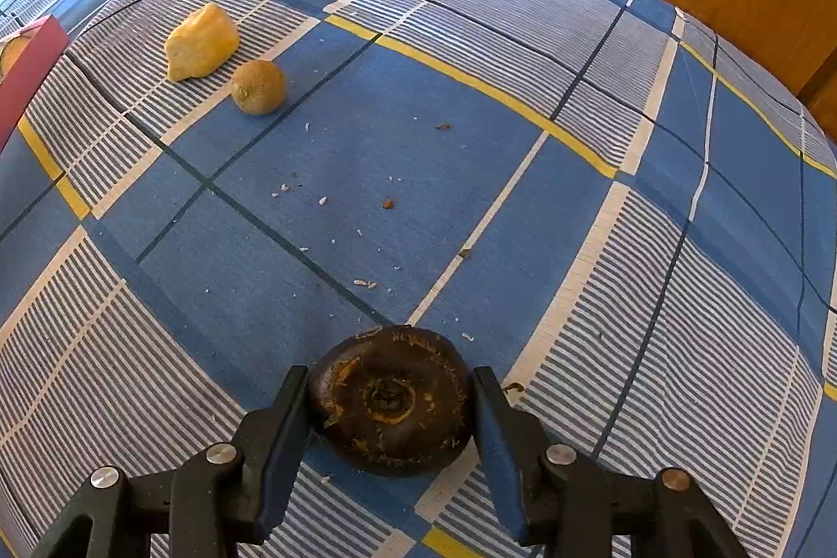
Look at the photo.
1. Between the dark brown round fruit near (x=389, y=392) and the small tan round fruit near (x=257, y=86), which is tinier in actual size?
small tan round fruit
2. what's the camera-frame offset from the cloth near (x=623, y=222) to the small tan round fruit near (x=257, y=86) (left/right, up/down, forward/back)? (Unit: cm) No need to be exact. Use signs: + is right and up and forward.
(-15, +6, +0)
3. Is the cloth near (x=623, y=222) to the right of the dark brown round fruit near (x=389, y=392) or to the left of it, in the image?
right
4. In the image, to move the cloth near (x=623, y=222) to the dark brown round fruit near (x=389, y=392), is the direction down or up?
down
